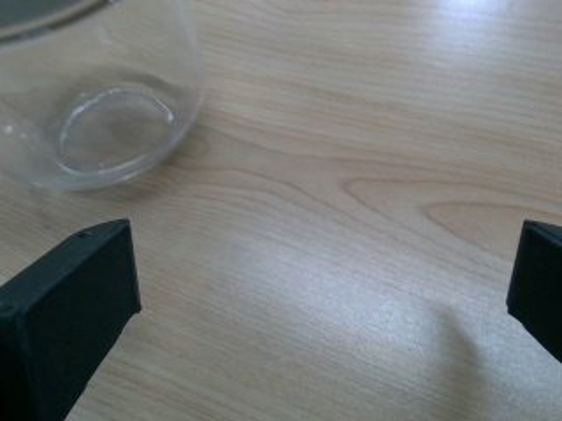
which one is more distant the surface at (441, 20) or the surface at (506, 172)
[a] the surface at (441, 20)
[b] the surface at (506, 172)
a

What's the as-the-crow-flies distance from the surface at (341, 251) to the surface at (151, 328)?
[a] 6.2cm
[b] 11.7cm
a

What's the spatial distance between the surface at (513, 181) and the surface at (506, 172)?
0.4cm.

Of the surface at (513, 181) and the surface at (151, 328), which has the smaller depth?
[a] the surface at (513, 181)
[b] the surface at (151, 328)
b

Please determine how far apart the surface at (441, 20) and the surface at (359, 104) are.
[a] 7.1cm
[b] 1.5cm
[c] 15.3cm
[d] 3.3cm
a

